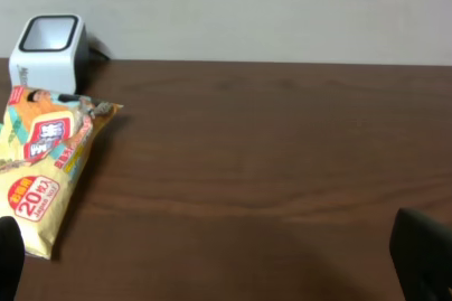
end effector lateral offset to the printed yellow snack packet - 145mm to the left
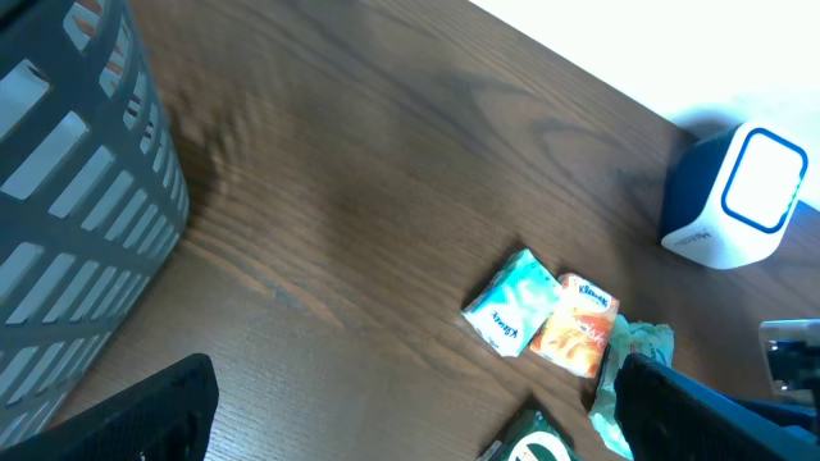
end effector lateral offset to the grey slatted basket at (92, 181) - 121mm to the left
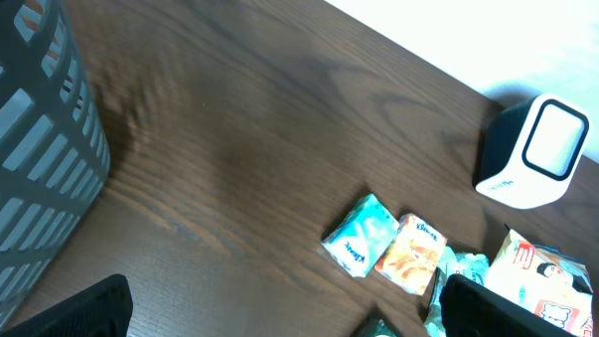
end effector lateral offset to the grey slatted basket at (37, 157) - 126mm to the left
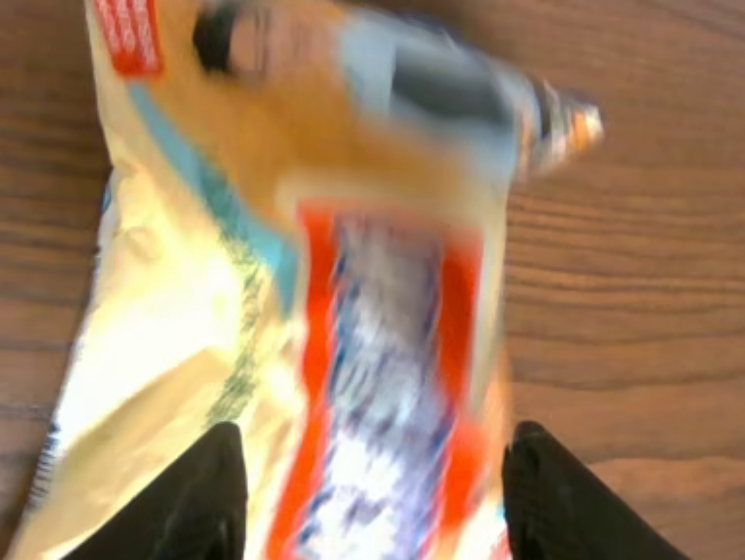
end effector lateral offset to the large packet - 9mm to the left
